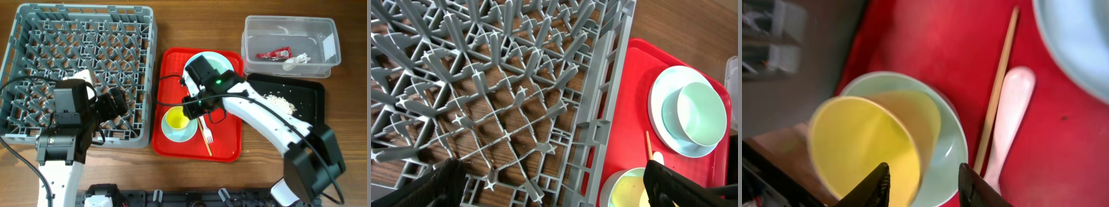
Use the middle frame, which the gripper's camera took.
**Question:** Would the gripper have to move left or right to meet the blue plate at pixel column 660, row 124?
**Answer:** Should be right.

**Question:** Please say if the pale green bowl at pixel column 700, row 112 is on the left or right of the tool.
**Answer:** Confirmed: right.

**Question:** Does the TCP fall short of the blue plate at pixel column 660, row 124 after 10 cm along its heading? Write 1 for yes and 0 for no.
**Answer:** 1

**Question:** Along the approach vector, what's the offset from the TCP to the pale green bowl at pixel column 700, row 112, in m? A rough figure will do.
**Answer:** Estimated 0.27 m.

